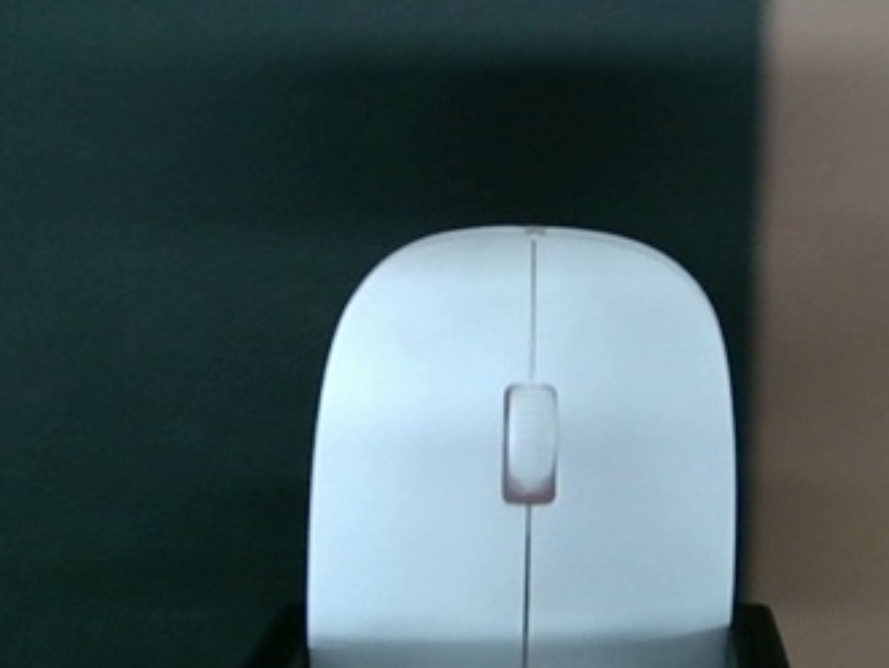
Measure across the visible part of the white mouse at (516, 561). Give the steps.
Physical size ~ 5.8 cm
Edges: (311, 561), (731, 561)
Apparent size = 731 - 311 = 420 px
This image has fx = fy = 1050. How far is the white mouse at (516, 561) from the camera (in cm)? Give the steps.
Depth = focal length * physical size / apparent size = 1050 * 5.8 / 420 = 14.5 cm
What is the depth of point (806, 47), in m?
0.186
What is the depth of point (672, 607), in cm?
14.4
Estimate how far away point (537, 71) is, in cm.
18.4
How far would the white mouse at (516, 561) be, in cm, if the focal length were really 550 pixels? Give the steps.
Depth = focal length * physical size / apparent size = 550 * 5.8 / 420 = 7.6 cm
